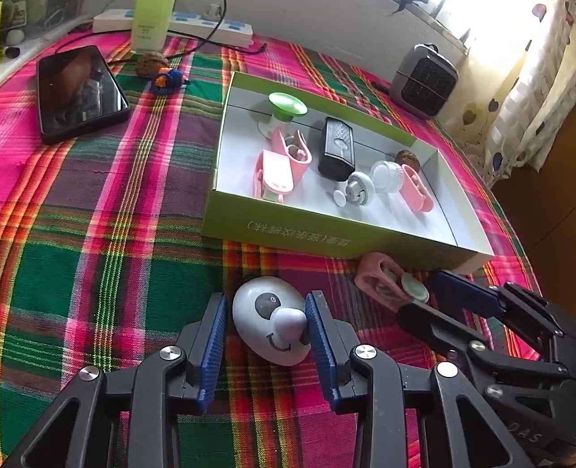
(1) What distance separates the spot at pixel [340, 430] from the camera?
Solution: Maybe 0.112 meters.
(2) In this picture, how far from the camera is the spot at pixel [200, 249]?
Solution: 0.141 meters from the camera.
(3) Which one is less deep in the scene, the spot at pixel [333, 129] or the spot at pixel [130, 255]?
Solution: It looks like the spot at pixel [130, 255] is nearer.
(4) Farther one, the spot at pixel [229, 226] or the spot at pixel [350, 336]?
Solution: the spot at pixel [229, 226]
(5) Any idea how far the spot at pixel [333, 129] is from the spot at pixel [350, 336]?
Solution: 0.182 meters or so.
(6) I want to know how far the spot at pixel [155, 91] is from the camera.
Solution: Somewhere near 0.206 meters.
